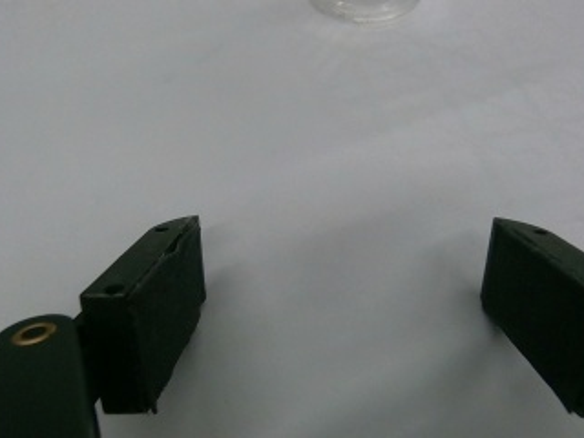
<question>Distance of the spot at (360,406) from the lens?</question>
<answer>Around 0.095 m</answer>
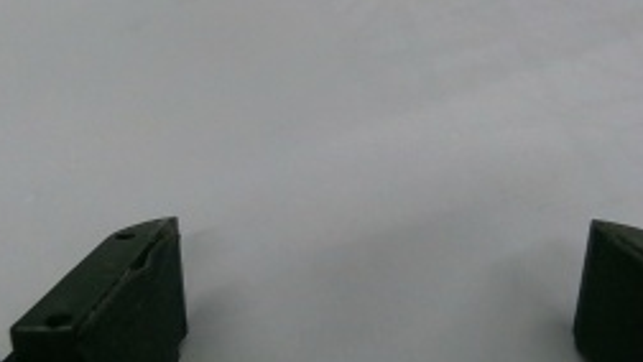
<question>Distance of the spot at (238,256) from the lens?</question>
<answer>Around 0.116 m</answer>
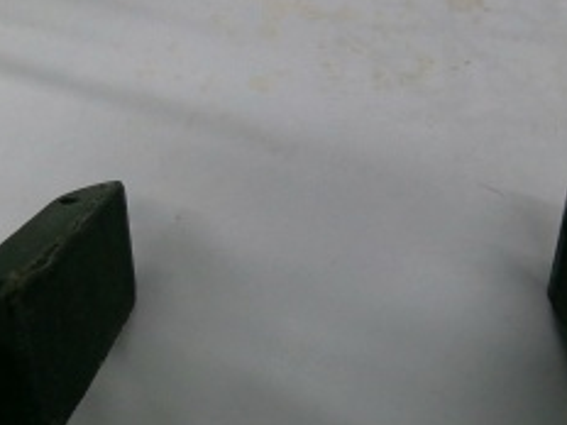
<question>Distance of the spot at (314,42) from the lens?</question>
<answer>Around 0.129 m</answer>
